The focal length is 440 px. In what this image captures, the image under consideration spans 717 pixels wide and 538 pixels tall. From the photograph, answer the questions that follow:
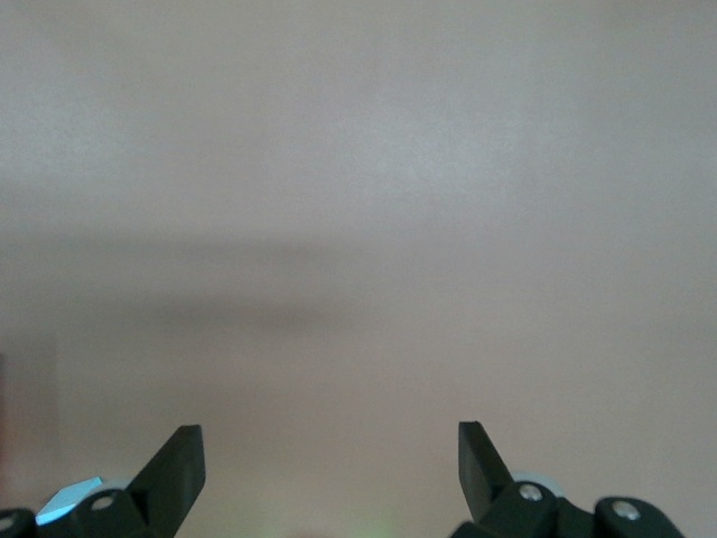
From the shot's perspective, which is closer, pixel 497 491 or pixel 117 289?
pixel 497 491

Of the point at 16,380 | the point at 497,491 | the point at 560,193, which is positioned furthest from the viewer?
the point at 16,380

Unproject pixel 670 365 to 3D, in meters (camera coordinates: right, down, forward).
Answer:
(0.465, 0.143, 0.646)

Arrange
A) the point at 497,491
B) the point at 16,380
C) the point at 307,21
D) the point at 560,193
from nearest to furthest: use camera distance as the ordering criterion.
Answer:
the point at 497,491, the point at 307,21, the point at 560,193, the point at 16,380

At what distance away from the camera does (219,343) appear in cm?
63.8

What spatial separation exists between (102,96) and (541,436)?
795 mm

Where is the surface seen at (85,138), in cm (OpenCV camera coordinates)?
(-37.0, -17.8, 57.6)

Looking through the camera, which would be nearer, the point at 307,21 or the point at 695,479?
the point at 307,21

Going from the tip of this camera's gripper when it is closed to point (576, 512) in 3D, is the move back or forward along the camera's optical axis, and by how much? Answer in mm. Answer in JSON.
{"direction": "back", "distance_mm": 59}

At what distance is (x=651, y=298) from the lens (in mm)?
624

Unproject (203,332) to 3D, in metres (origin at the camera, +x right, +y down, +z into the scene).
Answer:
(-0.232, 0.090, 0.634)

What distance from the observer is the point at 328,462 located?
2.220ft

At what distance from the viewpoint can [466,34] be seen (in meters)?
0.551

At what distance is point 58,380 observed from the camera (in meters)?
0.647

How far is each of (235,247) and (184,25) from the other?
11.45 inches

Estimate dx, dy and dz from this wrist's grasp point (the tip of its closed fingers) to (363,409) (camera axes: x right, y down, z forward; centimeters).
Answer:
(1.4, 15.1, 49.5)

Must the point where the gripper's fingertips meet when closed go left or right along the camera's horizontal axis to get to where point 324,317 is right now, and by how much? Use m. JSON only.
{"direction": "left", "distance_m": 0.043}

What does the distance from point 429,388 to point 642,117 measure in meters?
0.476

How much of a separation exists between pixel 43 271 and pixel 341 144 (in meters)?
0.462

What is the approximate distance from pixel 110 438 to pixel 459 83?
731 mm

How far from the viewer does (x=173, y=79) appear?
56.1 centimetres

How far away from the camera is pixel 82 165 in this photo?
58.4 centimetres

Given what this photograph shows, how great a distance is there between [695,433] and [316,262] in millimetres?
643

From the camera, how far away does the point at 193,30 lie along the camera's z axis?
1.801 feet

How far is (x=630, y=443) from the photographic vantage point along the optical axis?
67.2 centimetres

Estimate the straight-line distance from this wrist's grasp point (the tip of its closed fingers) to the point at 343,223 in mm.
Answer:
455

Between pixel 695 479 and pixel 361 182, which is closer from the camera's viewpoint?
pixel 361 182
